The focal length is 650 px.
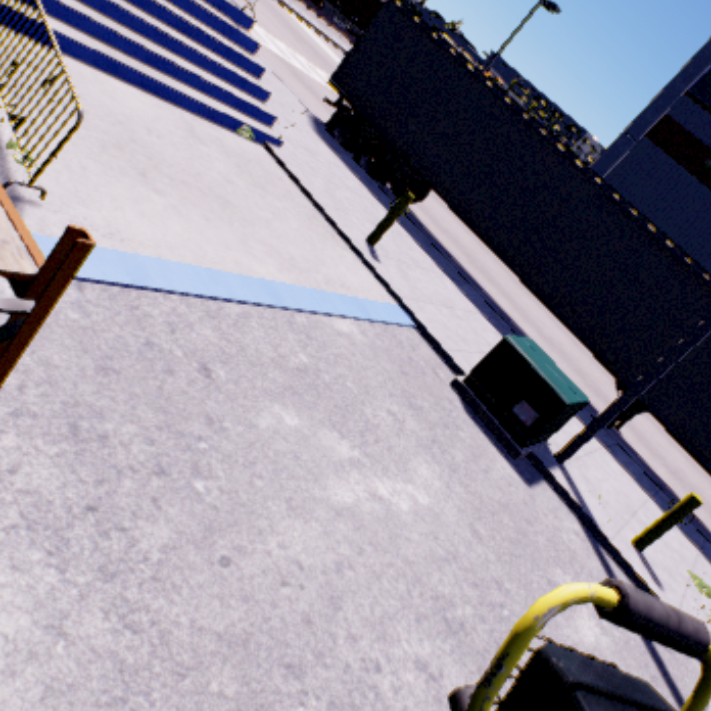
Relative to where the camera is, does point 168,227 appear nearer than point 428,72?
Yes

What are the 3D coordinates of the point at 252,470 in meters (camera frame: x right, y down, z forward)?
(-0.80, 0.91, 5.32)

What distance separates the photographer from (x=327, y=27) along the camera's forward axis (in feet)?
193

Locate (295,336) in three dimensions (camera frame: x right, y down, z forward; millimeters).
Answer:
(-665, -236, 7631)

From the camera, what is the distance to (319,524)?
537 centimetres

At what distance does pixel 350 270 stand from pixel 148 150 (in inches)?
138

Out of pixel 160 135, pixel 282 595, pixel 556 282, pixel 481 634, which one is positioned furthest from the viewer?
pixel 556 282

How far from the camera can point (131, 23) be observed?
10611 millimetres

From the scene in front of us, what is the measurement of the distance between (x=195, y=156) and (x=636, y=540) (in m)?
8.67

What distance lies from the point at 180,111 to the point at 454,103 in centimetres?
774

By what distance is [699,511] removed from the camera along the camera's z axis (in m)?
15.4

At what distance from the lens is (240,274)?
25.5 ft

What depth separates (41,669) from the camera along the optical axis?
3234 mm

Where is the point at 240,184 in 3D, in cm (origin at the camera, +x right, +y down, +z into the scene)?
(-173, -263, 1015)

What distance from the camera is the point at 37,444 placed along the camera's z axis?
4178 millimetres

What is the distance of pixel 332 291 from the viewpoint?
9377mm

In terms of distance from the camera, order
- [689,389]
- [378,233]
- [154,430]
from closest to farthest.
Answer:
[154,430] < [378,233] < [689,389]

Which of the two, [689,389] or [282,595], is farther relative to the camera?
[689,389]

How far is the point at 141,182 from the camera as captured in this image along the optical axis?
309 inches

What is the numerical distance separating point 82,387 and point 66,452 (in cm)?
66

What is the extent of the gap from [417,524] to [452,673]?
1.52m

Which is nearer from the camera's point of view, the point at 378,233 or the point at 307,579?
the point at 307,579

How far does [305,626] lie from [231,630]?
0.59 m
